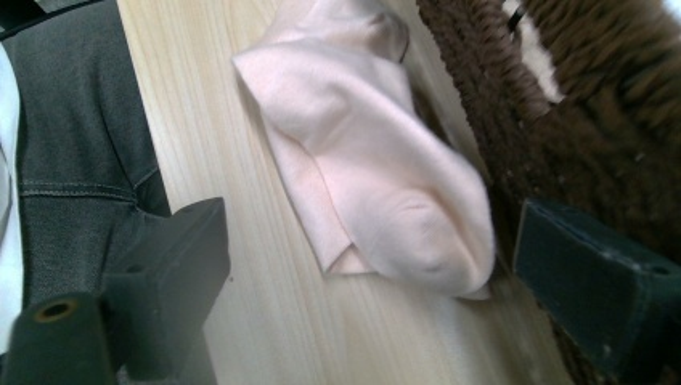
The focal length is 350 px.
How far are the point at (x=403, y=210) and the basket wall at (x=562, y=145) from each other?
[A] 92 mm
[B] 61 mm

B

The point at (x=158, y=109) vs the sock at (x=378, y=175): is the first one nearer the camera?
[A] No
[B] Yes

A

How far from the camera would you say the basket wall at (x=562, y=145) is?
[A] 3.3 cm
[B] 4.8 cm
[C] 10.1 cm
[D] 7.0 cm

C

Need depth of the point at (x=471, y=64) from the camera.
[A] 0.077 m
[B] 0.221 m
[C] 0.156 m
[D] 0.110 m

C

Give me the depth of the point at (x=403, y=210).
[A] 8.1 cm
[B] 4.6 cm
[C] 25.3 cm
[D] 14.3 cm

D

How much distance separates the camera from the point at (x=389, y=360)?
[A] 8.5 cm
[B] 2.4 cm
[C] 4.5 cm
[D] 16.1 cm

D

